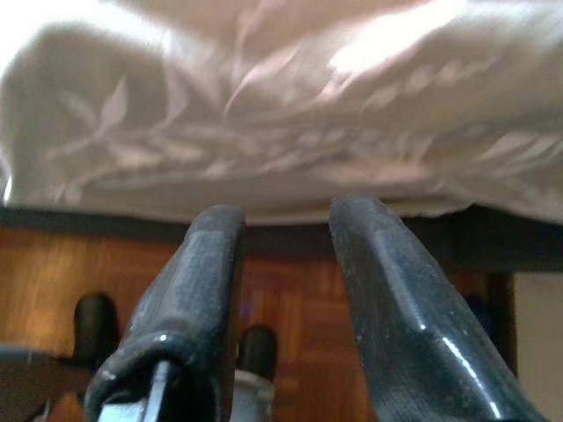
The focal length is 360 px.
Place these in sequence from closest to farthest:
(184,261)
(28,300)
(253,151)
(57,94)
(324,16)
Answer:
(184,261) → (324,16) → (57,94) → (253,151) → (28,300)

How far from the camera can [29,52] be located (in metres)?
0.176

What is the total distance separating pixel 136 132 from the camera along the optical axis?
0.728ft

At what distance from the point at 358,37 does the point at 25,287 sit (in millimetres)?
770

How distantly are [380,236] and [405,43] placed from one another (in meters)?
0.121

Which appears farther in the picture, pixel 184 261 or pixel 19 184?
pixel 19 184

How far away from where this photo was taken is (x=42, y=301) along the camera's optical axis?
670mm

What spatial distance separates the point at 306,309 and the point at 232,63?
0.573m

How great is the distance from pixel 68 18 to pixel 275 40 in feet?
0.332

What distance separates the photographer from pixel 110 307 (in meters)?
0.660

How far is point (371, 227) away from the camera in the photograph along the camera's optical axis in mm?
75

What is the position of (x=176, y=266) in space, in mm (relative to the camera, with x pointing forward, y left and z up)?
(64, 19, -10)

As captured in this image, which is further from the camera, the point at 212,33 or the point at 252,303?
the point at 252,303

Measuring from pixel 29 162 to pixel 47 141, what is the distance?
23 mm

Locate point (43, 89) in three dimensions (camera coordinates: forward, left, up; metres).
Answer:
(0.191, 0.129, 0.066)

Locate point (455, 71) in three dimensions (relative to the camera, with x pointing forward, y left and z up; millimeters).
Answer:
(165, -83, 65)

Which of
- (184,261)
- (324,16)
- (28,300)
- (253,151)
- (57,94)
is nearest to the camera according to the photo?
(184,261)

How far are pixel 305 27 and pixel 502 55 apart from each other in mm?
89

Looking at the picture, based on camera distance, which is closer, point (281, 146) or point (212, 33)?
point (212, 33)

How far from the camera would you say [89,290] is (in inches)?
26.51

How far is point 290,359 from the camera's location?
66.7cm

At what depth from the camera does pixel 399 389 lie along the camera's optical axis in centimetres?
6.1

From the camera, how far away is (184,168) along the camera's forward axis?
25.8cm
